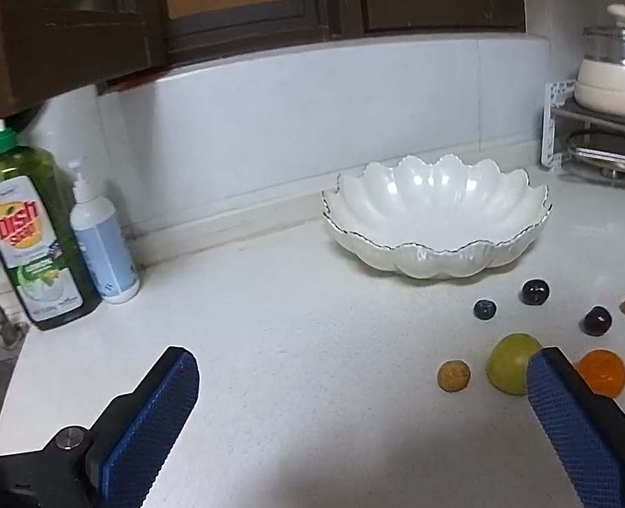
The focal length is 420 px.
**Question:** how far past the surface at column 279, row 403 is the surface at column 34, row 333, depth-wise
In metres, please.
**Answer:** ~0.131m.

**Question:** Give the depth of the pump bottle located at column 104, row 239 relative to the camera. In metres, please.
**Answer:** ~0.462m.

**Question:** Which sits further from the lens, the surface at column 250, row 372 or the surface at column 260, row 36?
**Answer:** The surface at column 260, row 36.

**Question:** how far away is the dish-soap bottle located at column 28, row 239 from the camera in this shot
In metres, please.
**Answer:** ~0.414m.

